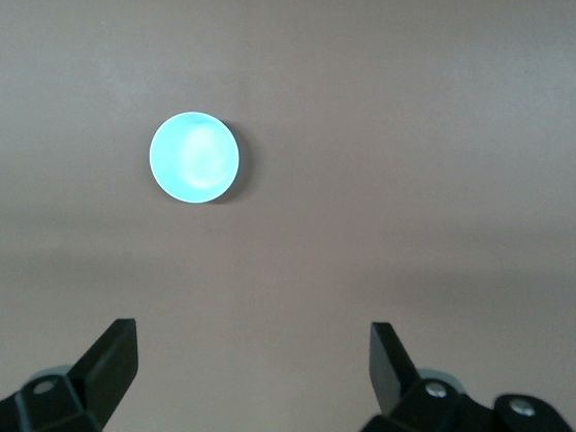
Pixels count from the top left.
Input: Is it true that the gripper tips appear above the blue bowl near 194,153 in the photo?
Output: no
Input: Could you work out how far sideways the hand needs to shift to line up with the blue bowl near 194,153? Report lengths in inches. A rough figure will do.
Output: left: 4 in
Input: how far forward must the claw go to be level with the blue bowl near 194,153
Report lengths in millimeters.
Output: roughly 413 mm
